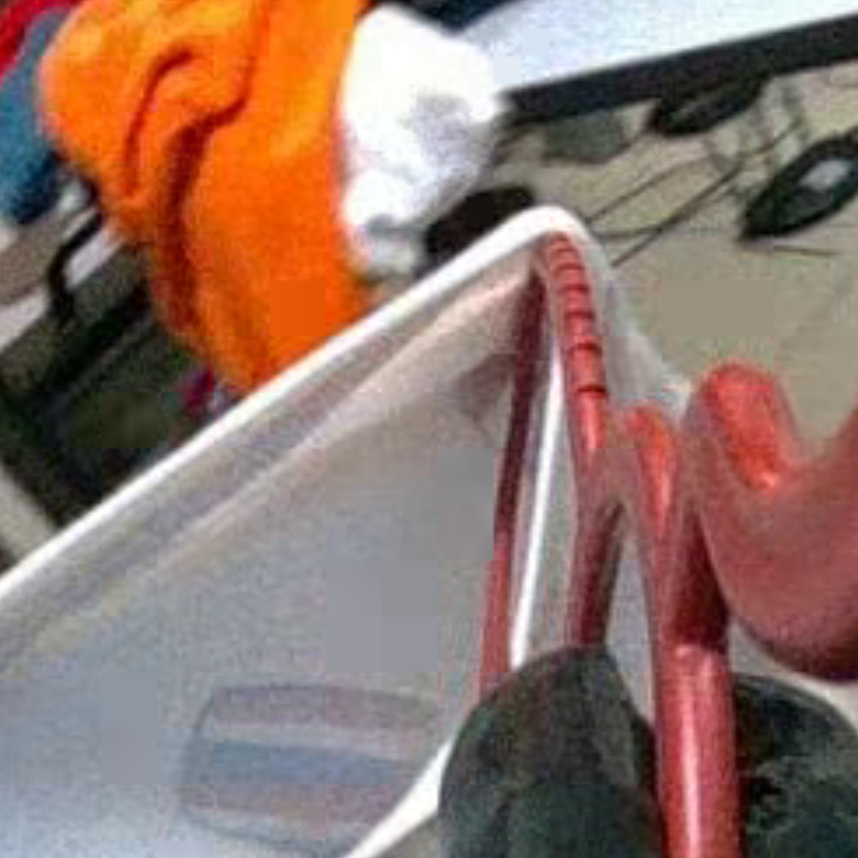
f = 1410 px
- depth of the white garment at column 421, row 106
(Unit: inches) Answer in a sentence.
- The white garment at column 421, row 106 is at a depth of 25.9 in.
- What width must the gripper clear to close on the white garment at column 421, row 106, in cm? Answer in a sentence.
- The physical width of the white garment at column 421, row 106 comes out to 7.3 cm.
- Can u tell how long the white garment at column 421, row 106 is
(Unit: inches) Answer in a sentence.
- Along its longest axis, the white garment at column 421, row 106 measures 5.0 in.
